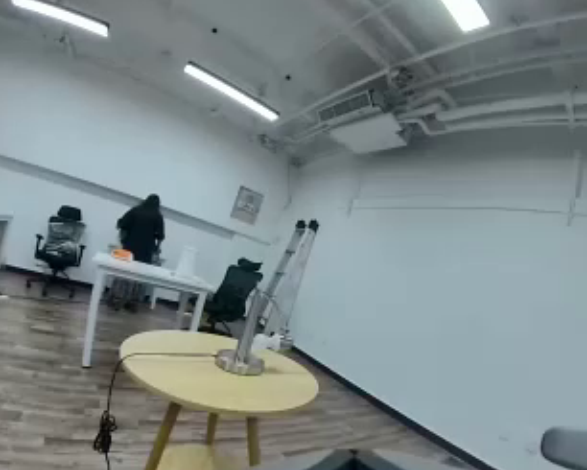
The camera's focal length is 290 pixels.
Is the lamp seen at [244, 334] nearer than 40 centimetres to the camera or not? Yes or no?
no

What's the depth to the spot at [223, 413]? Give it in cm.
57 centimetres

Distance, the spot at [545, 144] to the lamp seen at [244, 334]? Give it in cm.
299 centimetres

